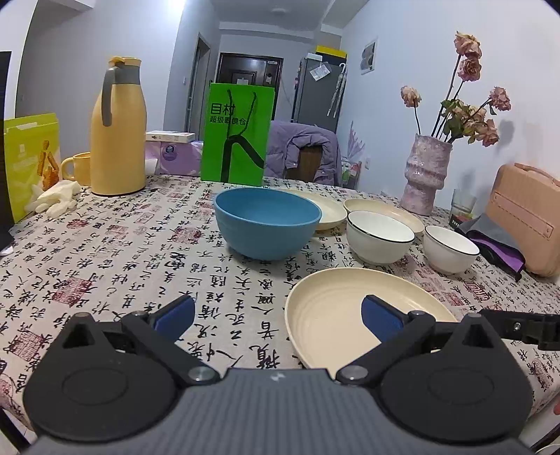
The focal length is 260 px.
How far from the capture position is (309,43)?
4019 mm

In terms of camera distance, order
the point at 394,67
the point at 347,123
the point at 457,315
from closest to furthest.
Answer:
the point at 457,315
the point at 394,67
the point at 347,123

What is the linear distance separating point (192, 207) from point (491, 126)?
801mm

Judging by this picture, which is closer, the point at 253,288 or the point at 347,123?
the point at 253,288

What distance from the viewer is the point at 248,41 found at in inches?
157.71

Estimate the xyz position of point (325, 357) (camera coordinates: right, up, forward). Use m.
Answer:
(0.043, -0.115, 0.220)

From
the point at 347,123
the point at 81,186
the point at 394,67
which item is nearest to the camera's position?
the point at 81,186

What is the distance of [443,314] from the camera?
257mm

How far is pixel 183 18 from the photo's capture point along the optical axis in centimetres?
210.7

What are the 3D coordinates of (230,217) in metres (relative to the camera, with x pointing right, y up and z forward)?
(-0.057, 0.018, 0.307)

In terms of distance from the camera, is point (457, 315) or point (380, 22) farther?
point (380, 22)

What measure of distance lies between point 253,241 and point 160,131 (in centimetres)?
59.5

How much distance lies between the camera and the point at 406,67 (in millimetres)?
1398

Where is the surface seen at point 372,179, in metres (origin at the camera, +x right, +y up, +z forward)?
(0.742, 0.420, 1.950)

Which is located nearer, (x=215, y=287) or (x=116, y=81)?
(x=215, y=287)

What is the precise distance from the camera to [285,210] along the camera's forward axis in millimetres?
424

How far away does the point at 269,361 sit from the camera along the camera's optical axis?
0.688ft

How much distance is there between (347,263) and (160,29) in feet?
10.516

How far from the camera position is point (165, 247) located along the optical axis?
0.353m

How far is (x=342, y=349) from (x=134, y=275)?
25.1 centimetres

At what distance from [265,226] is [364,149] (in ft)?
7.083

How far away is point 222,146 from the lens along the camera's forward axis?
26.43 inches

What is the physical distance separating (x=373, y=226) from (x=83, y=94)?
3597mm
